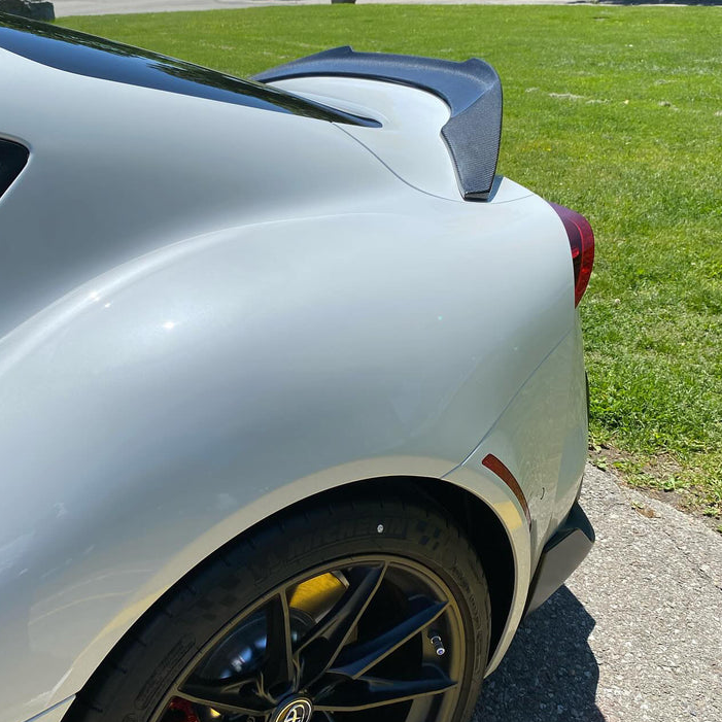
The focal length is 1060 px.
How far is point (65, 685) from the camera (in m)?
1.192
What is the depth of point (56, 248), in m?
1.329
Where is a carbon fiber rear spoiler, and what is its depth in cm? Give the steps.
Pixel: (443, 82)
Endpoints: (294, 60), (497, 135)
Apparent size = sqrt((497 - 294)^2 + (135 - 60)^2) = 216 px
Actual size ≈ 41.3 cm
Depth = focal length * actual size / apparent size = 1060 * 41.3 / 216 = 202.7 cm
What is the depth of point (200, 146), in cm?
144.7
